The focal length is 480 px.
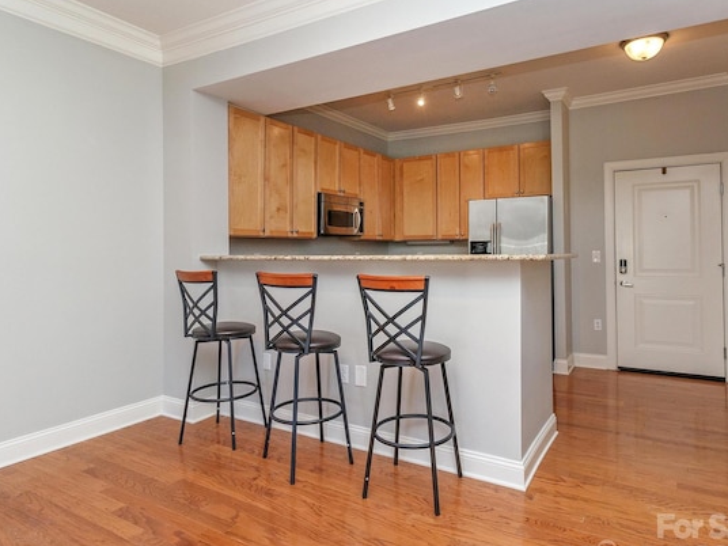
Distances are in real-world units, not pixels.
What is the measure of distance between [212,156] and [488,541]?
9.67 ft

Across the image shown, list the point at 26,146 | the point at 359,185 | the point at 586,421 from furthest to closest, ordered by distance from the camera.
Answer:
1. the point at 359,185
2. the point at 586,421
3. the point at 26,146

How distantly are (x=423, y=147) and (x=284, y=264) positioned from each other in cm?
349

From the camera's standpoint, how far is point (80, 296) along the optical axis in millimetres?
3044

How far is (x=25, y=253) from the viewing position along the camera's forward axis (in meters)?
2.76

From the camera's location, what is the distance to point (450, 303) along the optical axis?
2.61 m

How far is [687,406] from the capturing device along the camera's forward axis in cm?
364

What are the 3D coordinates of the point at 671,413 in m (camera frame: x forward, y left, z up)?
(3.48, -2.22, -1.01)

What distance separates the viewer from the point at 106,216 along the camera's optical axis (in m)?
3.17

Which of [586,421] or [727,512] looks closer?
[727,512]

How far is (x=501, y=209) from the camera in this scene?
503cm

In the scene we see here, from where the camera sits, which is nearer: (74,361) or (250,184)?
(74,361)

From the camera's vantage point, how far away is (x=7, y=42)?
2667 millimetres

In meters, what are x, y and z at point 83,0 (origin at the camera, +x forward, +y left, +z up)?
(2.87, 1.69, 1.64)

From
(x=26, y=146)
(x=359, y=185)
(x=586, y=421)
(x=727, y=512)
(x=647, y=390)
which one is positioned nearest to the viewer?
(x=727, y=512)

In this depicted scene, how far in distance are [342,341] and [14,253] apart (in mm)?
1944

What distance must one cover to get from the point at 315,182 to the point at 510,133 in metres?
2.47

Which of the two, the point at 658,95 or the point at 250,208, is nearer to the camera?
the point at 250,208

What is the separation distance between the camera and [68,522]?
210cm

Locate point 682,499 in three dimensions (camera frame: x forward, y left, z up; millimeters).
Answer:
(2261, -1489, -1056)

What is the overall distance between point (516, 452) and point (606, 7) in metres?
2.19

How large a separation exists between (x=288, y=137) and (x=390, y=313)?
2.23 meters

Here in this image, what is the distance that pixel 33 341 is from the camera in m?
2.81
